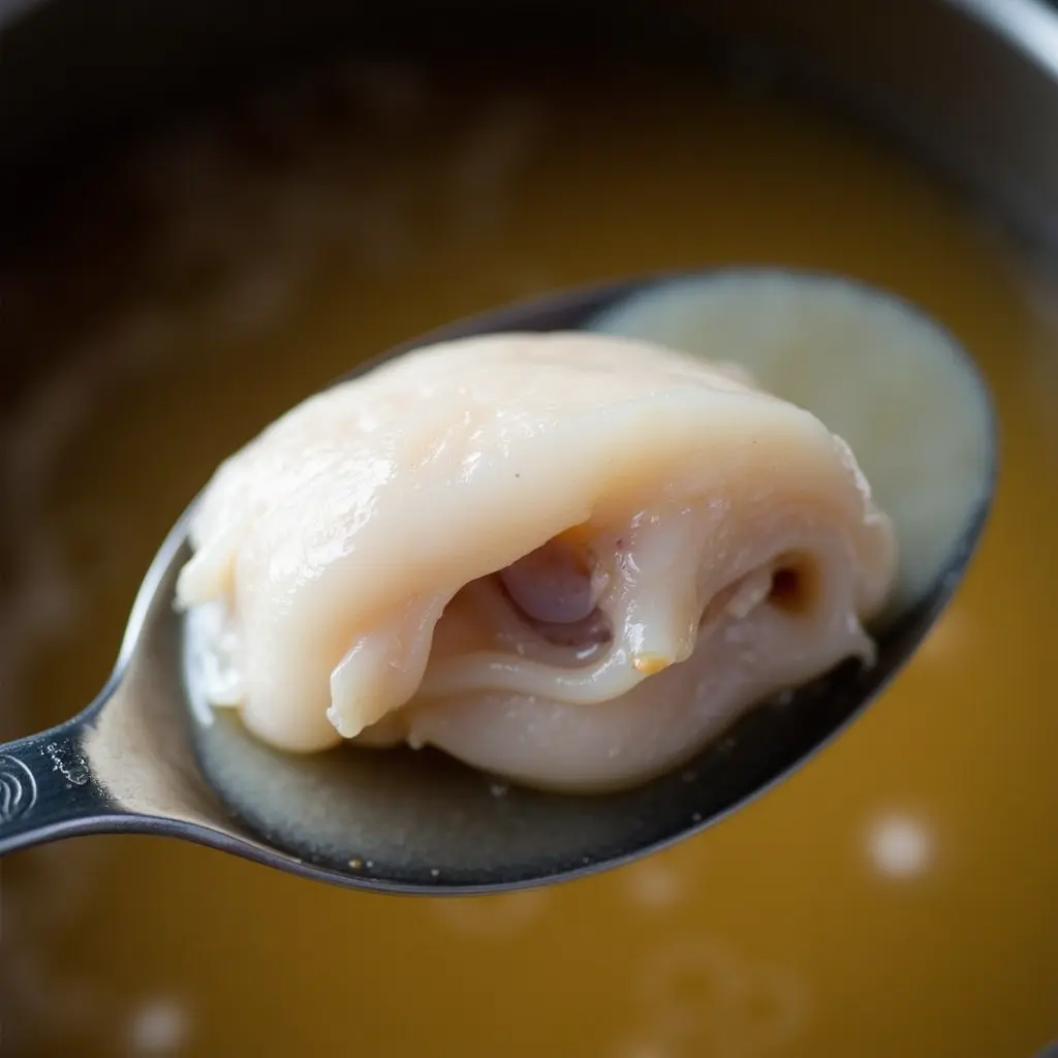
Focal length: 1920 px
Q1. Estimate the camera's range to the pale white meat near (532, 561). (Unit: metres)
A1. Roughly 0.138 m.

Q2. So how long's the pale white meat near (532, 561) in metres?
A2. Roughly 0.050 m.

